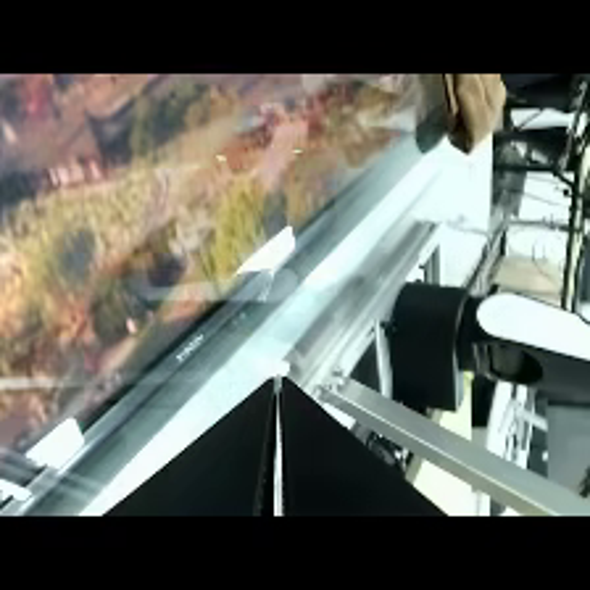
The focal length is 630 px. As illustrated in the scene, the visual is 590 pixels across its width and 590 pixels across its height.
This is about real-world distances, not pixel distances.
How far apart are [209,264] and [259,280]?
6.7 cm

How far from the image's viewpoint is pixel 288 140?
0.477 meters

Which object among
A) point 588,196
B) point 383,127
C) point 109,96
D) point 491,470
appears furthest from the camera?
point 588,196

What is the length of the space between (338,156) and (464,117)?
1.032 ft

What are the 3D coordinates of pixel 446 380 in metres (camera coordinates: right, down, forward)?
(0.178, 0.078, 0.657)

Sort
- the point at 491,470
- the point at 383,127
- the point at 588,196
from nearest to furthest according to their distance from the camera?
the point at 491,470 → the point at 383,127 → the point at 588,196

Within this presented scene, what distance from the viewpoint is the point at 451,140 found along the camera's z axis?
828 mm

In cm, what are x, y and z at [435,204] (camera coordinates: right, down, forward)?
(20.8, -13.1, 82.0)

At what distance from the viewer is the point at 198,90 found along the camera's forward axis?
1.219ft

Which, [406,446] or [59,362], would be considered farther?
[406,446]

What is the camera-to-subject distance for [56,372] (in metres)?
0.317

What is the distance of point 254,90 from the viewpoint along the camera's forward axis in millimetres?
424

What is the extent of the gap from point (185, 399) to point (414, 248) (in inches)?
16.84

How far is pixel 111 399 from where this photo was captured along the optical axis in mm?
358

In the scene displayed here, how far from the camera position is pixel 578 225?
260.3 centimetres

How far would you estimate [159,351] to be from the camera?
15.21 inches

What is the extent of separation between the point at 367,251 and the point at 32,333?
40.2 cm

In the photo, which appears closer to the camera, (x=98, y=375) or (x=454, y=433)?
(x=98, y=375)

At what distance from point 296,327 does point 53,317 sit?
24.6 cm

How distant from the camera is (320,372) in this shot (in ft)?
1.828

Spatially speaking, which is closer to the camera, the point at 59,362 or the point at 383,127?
the point at 59,362

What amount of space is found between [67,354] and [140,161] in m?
0.109

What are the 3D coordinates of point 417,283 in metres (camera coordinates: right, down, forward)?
(0.156, -0.024, 0.693)
